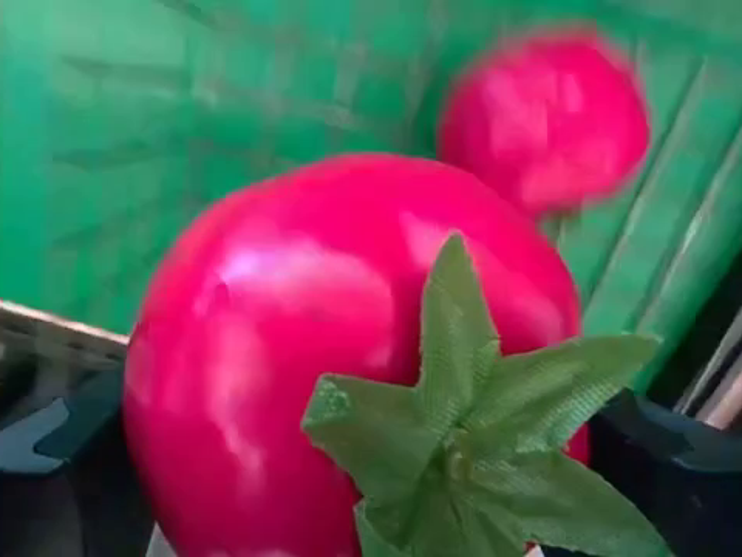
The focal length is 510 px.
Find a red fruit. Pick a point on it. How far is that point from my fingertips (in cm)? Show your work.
Where the fingertips would meet: pixel (347, 366), depth ≈ 10.9 cm
Red fruit: pixel (280, 304), depth ≈ 7.0 cm
Ahead = object depth - fingertip depth = 7.0 - 10.9 = -3.9 cm
Right of the fingertips ≈ -1.3 cm
Down from the fingertips ≈ -1.5 cm
Total distance = √(ahead² + right² + down²) = √((-3.9)² + (-1.3)² + (-1.5)²) = 4.4 cm
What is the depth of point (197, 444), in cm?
7.1
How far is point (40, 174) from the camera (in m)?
0.247
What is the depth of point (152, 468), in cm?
7.4
